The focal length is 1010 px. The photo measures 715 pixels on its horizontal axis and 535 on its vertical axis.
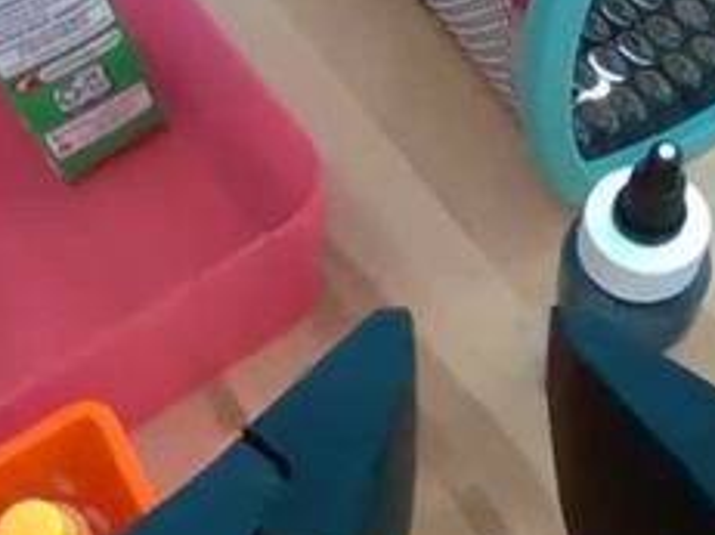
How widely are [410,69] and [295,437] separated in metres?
0.294

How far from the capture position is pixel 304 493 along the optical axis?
0.067 m

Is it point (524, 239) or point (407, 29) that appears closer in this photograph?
point (524, 239)

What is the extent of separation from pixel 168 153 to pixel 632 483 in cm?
28.9

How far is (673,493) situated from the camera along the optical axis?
7.2cm

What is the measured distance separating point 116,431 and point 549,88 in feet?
0.452

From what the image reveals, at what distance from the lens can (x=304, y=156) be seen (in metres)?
0.264

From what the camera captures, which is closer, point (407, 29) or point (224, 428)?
point (224, 428)

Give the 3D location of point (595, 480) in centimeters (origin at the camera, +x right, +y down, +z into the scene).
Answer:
(2.1, 1.9, 8.9)

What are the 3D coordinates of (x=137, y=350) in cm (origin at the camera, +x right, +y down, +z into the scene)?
(-5.5, 2.0, 25.8)

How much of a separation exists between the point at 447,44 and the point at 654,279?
0.174 metres

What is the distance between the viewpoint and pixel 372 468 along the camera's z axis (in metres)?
0.071

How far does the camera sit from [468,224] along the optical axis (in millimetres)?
326

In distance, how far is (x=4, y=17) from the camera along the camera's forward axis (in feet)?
0.908

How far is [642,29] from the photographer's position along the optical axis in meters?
0.345

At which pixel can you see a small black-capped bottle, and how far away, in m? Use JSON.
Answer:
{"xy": [639, 242], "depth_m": 0.211}

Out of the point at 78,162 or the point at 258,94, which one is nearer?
the point at 258,94

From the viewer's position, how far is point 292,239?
0.260 metres
